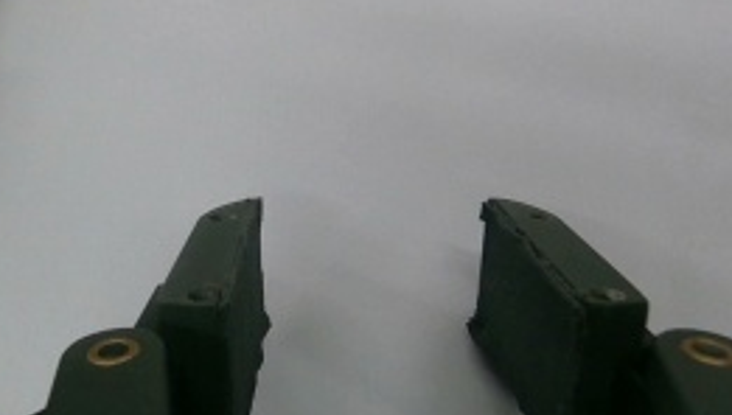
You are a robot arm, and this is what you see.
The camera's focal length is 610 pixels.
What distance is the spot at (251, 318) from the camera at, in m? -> 0.08m
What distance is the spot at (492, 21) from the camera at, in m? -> 0.15m
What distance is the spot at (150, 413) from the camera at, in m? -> 0.06m
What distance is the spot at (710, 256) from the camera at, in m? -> 0.12m
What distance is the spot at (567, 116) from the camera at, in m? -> 0.13m
